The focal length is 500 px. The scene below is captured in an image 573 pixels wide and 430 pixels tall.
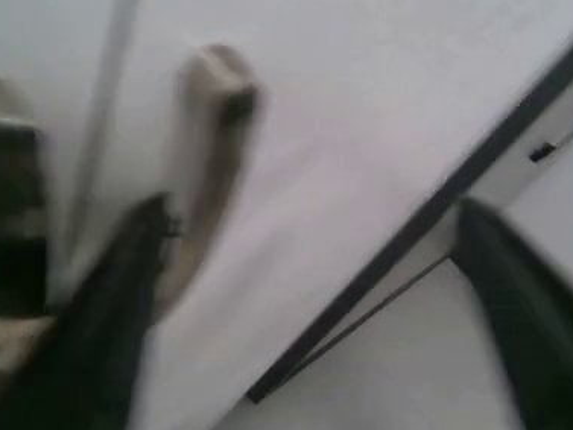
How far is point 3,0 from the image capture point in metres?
0.09

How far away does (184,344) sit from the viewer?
0.25m

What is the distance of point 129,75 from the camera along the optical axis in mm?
121

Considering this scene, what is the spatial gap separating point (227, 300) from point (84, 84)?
159mm

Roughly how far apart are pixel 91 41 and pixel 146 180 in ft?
0.16

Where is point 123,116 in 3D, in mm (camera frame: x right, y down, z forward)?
(-43, -26, 127)

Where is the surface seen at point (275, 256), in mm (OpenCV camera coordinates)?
(-7, 22, 261)

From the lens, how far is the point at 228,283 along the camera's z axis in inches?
9.48

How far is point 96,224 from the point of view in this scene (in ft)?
0.47

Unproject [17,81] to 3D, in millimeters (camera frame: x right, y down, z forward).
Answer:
(-56, -28, 99)

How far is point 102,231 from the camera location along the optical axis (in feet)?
0.49

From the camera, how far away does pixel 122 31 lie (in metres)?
0.11

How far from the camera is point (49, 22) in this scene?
9.8 centimetres

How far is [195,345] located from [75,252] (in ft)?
0.43

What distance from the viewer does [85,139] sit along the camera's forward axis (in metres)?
0.12
